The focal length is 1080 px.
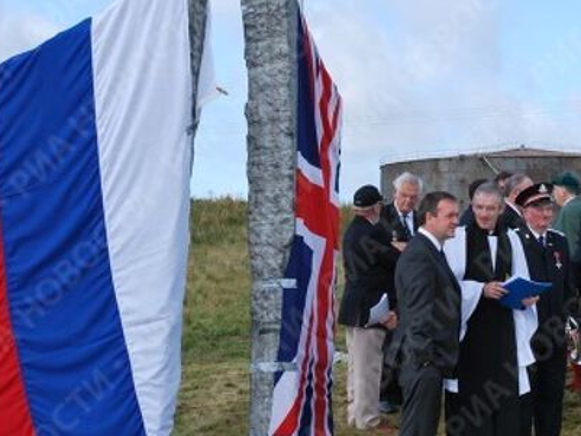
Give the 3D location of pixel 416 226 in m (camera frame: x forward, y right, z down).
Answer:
(6.54, 0.76, 0.05)

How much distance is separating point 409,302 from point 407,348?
276 mm

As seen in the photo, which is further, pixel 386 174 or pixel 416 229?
pixel 386 174

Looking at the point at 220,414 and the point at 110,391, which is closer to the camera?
the point at 110,391

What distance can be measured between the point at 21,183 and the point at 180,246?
956 mm

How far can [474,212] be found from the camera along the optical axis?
6.64m

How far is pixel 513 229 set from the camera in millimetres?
7464

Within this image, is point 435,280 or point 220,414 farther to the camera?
point 220,414

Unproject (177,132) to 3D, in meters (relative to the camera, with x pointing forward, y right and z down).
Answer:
(5.84, -0.61, -0.46)

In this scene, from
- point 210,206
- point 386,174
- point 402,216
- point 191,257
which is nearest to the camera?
point 402,216

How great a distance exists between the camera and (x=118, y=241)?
5834mm

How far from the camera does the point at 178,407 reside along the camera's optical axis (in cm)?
952

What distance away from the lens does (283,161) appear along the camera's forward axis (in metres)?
6.14

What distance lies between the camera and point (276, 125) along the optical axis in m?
6.14

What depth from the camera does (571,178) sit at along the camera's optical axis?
9.42 metres

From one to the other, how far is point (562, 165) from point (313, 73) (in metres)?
28.3

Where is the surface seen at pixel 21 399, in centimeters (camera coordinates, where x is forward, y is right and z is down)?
(595, -148, 100)

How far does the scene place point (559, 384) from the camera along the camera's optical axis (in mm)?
7801

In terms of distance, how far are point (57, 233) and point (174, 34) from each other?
4.12 ft

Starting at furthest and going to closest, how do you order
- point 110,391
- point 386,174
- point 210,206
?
point 386,174 → point 210,206 → point 110,391

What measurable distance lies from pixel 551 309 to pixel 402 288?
6.85 feet

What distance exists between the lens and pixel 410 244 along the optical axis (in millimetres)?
6151

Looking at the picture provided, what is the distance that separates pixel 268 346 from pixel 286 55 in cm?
164
